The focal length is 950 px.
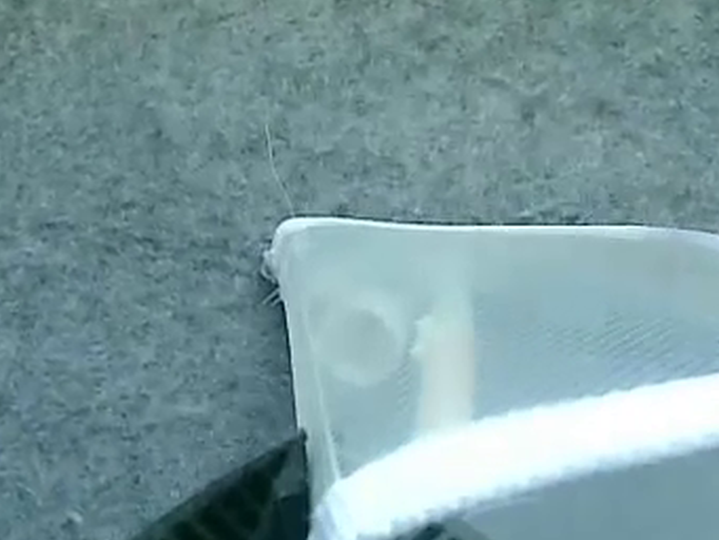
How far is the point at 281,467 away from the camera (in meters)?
0.132

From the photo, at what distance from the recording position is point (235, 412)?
289 millimetres

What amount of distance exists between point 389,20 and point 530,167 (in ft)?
0.224

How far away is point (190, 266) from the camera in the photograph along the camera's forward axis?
0.986ft

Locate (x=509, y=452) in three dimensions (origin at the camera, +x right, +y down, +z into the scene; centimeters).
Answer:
(1.7, 2.1, 10.8)

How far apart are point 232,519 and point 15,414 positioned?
0.636 ft

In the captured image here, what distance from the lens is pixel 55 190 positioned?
0.307 meters

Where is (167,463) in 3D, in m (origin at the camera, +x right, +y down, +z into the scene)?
(-0.058, 0.059, 0.286)

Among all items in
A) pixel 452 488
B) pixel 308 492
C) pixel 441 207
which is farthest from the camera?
pixel 441 207

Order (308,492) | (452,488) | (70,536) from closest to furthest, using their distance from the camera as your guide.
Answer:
(452,488) → (308,492) → (70,536)

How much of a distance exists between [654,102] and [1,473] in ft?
0.777

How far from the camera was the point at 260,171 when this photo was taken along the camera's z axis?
308 mm

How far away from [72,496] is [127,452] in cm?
2.1

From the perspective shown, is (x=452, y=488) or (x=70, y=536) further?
(x=70, y=536)

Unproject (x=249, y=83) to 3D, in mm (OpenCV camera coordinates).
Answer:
(-36, -61, 316)

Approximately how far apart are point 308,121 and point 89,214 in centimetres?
7.7

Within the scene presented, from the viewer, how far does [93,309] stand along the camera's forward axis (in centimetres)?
29.7

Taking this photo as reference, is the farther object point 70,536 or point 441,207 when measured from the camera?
point 441,207

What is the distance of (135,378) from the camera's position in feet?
0.958

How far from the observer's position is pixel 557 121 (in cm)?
31.3

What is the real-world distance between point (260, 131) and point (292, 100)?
0.049 ft

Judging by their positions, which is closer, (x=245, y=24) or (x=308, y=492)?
(x=308, y=492)

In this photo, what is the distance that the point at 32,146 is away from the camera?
310 mm
